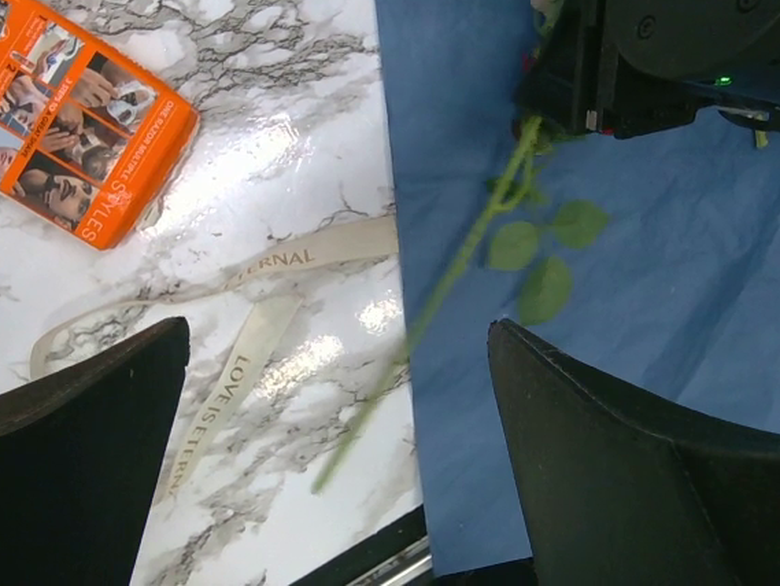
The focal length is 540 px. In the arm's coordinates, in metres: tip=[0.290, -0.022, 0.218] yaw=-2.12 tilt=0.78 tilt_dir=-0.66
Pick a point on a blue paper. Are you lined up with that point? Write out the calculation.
Blue paper: pixel (679, 308)
Going straight down, the gripper lands at: (316, 263)
Offset right in the picture ≈ 0.262 m
Offset up in the picture ≈ -0.037 m
Picture right, in the arm's axes = (cos(yaw), sin(yaw)) = (cos(-2.12), sin(-2.12)) = (-0.522, -0.853)
Picture up, in the arm's axes = (-sin(yaw), cos(yaw)) = (0.853, -0.522)
Move = offset right · picture right + offset up · picture up = 0.262 · (-0.522, -0.853) + (-0.037) · (0.853, -0.522) = (-0.168, -0.204) m
Goal = tip + move = (0.290, -0.022) + (-0.168, -0.204) = (0.122, -0.226) m
Distance to move = √((-0.168)² + (-0.204)²) = 0.264 m
Lined up (within 0.02 m)? 0.264 ≥ 0.02, so no
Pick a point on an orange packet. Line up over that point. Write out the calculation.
Orange packet: pixel (30, 104)
Going straight down, the gripper lands at: (316, 263)
Offset right in the picture ≈ -0.156 m
Offset up in the picture ≈ 0.092 m
Picture right, in the arm's axes = (cos(yaw), sin(yaw)) = (cos(-2.12), sin(-2.12)) = (-0.522, -0.853)
Picture up, in the arm's axes = (-sin(yaw), cos(yaw)) = (0.853, -0.522)
Move = offset right · picture right + offset up · picture up = -0.156 · (-0.522, -0.853) + 0.092 · (0.853, -0.522) = (0.160, 0.085) m
Goal = tip + move = (0.290, -0.022) + (0.160, 0.085) = (0.450, 0.063) m
Distance to move = √(0.160² + 0.085²) = 0.181 m
Lined up before moving (within 0.02 m)? 0.181 ≥ 0.02, so no
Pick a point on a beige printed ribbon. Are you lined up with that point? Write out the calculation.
Beige printed ribbon: pixel (365, 239)
Going straight down, the gripper lands at: (316, 263)
Offset right in the picture ≈ 0.032 m
Offset up in the picture ≈ 0.015 m
Picture right, in the arm's axes = (cos(yaw), sin(yaw)) = (cos(-2.12), sin(-2.12)) = (-0.522, -0.853)
Picture up, in the arm's axes = (-sin(yaw), cos(yaw)) = (0.853, -0.522)
Move = offset right · picture right + offset up · picture up = 0.032 · (-0.522, -0.853) + 0.015 · (0.853, -0.522) = (-0.004, -0.035) m
Goal = tip + move = (0.290, -0.022) + (-0.004, -0.035) = (0.286, -0.057) m
Distance to move = √((-0.004)² + (-0.035)²) = 0.035 m
Lined up (within 0.02 m)? 0.035 ≥ 0.02, so no
